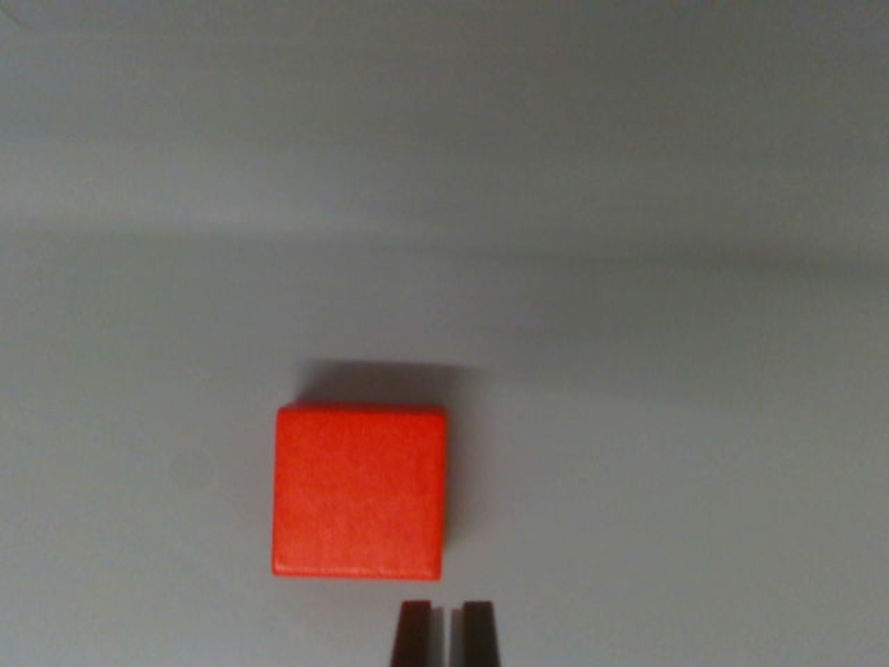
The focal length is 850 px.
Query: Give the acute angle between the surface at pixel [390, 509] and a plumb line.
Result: about 86 degrees
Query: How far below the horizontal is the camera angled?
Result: about 88 degrees
